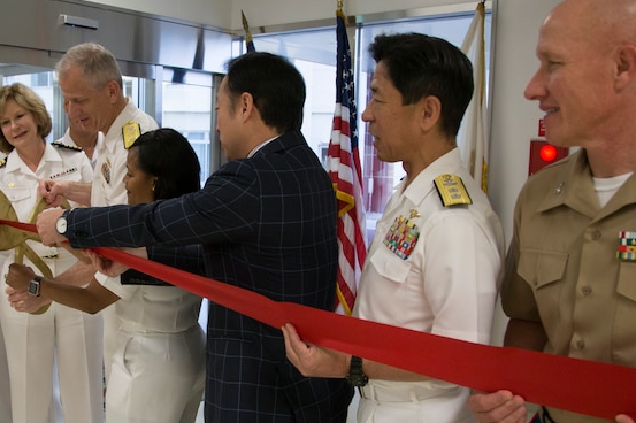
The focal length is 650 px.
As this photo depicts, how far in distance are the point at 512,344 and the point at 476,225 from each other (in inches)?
11.5

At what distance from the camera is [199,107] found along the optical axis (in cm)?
578

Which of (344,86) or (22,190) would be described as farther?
(344,86)

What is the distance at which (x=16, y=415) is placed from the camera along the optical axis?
2.80 m

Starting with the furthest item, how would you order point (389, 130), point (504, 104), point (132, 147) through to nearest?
point (504, 104)
point (132, 147)
point (389, 130)

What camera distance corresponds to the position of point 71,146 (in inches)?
133

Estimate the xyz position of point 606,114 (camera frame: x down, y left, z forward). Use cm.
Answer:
(-18, -53, 120)

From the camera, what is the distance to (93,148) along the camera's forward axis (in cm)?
400

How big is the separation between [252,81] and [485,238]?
0.76 meters

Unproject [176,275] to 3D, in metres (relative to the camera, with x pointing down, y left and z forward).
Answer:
(0.18, 0.40, 1.83)

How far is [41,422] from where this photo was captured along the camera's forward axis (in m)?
2.83

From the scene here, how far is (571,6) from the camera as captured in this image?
121 centimetres

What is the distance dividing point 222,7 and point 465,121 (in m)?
2.52

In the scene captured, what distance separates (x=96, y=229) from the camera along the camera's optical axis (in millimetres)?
1768

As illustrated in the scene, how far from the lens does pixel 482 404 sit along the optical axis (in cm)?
127

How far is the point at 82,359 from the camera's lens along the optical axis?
2894mm

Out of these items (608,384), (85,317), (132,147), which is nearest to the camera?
(608,384)

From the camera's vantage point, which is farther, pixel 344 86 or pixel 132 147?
pixel 344 86

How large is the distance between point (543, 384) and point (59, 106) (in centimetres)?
441

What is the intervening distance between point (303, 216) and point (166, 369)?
0.74 metres

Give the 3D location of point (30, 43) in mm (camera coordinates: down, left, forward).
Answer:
(-1152, 1967, 4378)

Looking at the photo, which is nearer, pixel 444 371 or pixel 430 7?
pixel 444 371

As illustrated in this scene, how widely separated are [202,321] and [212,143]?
5.21 feet
